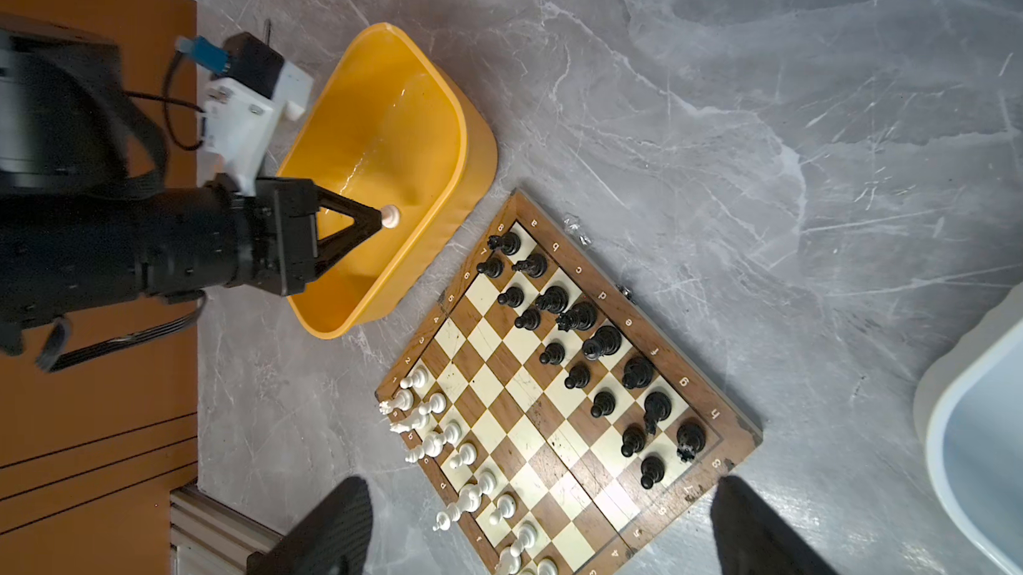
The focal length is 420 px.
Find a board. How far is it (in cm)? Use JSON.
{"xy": [556, 461], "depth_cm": 32.4}
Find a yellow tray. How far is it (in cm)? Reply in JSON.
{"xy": [393, 143], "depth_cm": 41.7}
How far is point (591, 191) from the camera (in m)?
0.327
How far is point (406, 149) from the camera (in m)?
0.409
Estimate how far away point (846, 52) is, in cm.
25.3
